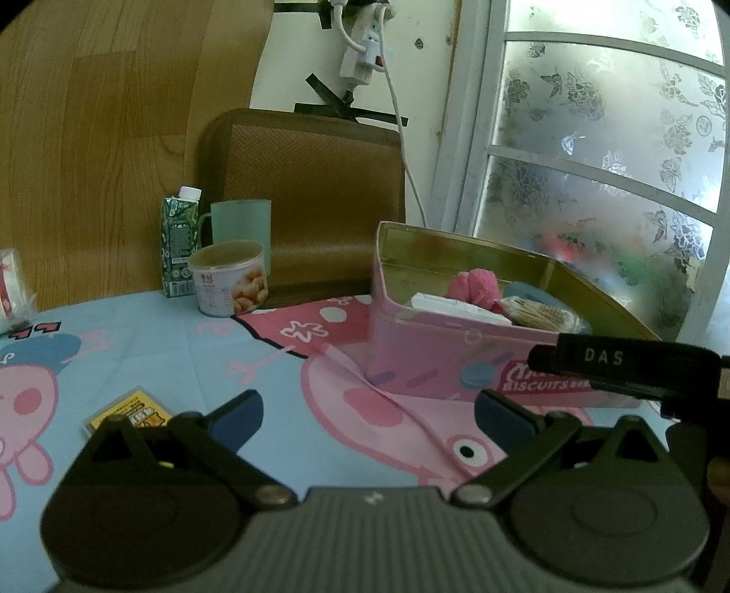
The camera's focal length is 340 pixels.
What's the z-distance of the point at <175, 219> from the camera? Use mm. 334
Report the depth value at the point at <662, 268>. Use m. 0.403
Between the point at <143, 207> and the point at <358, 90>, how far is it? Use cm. 38.3
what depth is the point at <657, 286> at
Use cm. 41.5
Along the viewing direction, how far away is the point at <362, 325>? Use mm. 338
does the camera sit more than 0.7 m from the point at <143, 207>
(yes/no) No.
